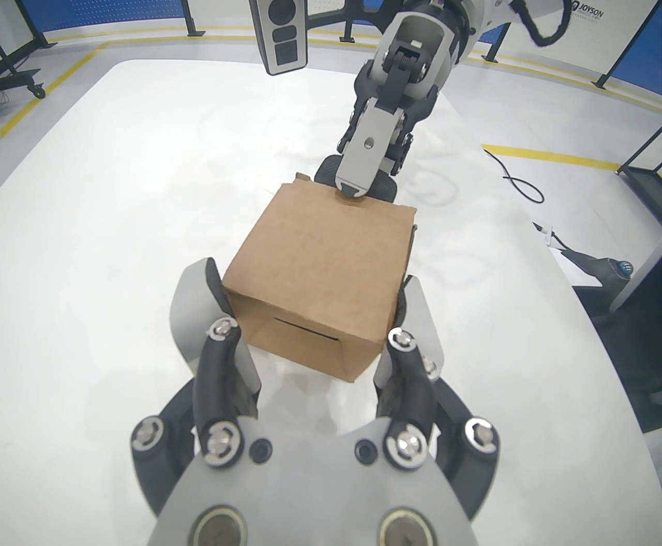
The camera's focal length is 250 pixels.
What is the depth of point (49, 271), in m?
0.189
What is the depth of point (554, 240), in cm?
106.6
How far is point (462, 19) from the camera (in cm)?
15.6
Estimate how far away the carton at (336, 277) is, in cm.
12.0
